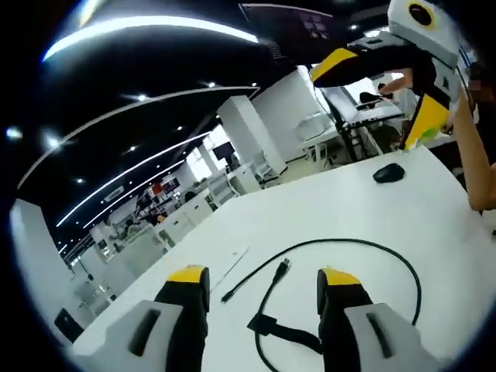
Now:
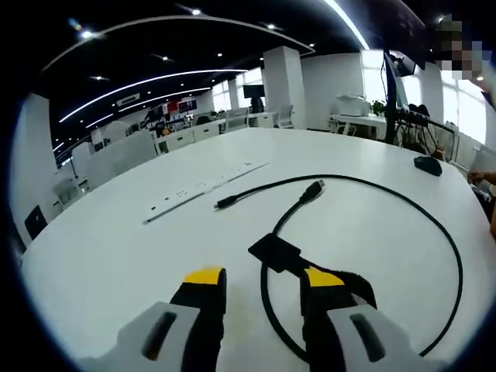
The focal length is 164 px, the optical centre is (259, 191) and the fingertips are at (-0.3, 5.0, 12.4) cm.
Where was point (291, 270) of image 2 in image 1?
[273, 333]
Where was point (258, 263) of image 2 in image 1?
[253, 333]
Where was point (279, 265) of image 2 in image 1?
[265, 331]
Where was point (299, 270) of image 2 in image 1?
[278, 332]
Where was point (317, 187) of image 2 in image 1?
[283, 266]
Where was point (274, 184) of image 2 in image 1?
[257, 270]
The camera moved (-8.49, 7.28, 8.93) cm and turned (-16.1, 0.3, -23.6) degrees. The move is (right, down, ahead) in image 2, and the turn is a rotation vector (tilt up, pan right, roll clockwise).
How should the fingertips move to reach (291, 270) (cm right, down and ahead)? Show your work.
In image 1: (273, 333)
Lens distortion: too large to triangulate
Estimated depth ≈ 13.3 cm
Right of the camera ≈ 2.8 cm
Down from the camera ≈ 7.1 cm
Offset = (right, down, depth) - fingertips = (2.8, 7.1, 13.3) - (-0.3, 5.0, 12.4) = (3.1, 2.1, 0.9) cm
Between the fingers? no
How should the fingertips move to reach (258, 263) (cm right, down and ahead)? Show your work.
In image 1: (253, 333)
Lens distortion: too large to triangulate
Estimated depth ≈ 14.7 cm
Right of the camera ≈ -0.1 cm
Down from the camera ≈ 6.9 cm
Offset = (right, down, depth) - fingertips = (-0.1, 6.9, 14.7) - (-0.3, 5.0, 12.4) = (0.2, 1.9, 2.3) cm
Between the fingers? no
